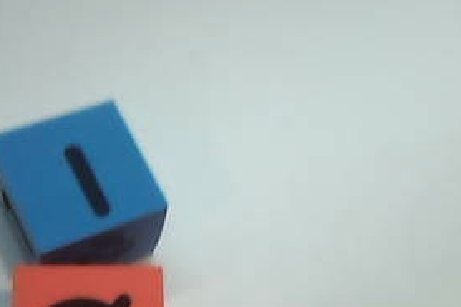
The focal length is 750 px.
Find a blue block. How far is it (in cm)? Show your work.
Position in the image: (77, 186)
Opposite edges: (11, 212), (149, 172)
Size in pixels = √((149 − 11)² + (212 − 172)²) = 144 px
True size ≈ 5.2 cm
Depth = focal length × true size ÷ size in pixels = 750 × 5.2 ÷ 144 = 27.1 cm
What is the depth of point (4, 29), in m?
0.353
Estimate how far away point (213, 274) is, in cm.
32.7
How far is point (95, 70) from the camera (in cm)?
35.6
